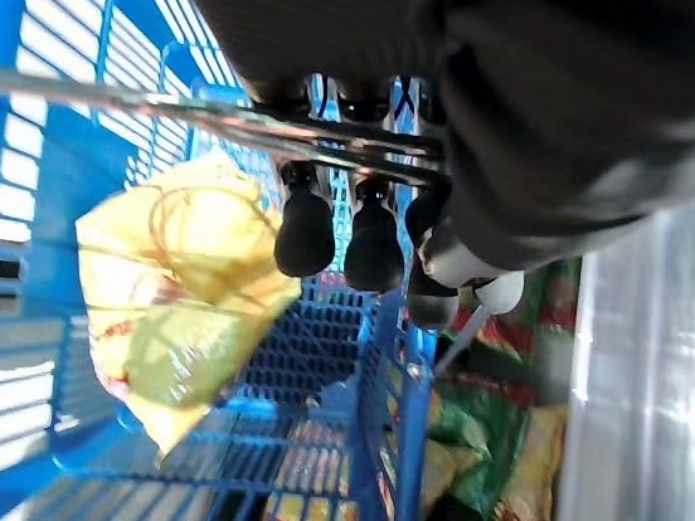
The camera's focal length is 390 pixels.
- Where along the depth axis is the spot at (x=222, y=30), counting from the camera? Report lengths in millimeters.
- Somewhere near 70 mm.
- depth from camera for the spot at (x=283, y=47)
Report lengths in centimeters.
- The camera is 7.0 cm from the spot at (x=283, y=47).
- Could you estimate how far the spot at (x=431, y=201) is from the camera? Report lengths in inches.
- I'd say 4.9 in.
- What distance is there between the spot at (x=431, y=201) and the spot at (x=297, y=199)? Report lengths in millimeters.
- About 43 mm, straight-line.
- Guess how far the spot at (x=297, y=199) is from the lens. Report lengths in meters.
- It's 0.132 m away.
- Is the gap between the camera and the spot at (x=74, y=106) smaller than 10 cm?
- no
